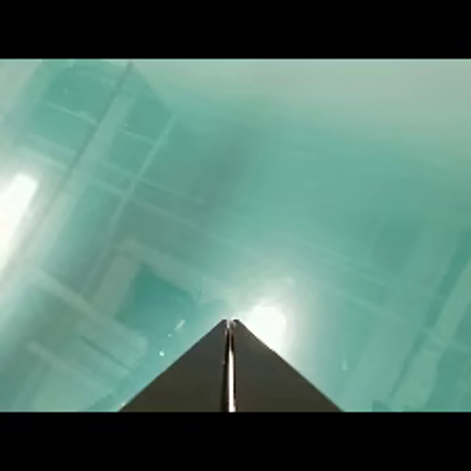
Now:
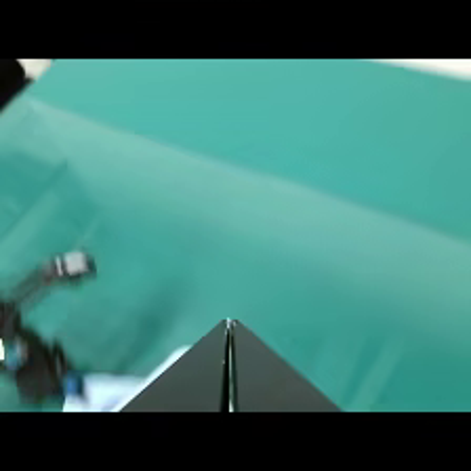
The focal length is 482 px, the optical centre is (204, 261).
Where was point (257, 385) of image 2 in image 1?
on the gripper
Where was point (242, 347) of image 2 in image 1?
on the gripper
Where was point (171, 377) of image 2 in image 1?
on the gripper
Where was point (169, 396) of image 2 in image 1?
on the gripper
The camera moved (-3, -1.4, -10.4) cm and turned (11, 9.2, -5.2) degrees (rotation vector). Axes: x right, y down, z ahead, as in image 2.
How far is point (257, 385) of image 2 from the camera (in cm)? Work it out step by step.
In image 1: it moves with the camera, so can't triangulate
Depth by eye ≈ 12.4 cm
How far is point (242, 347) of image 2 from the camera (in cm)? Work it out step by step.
In image 1: it moves with the camera, so can't triangulate
Depth by eye ≈ 14.4 cm
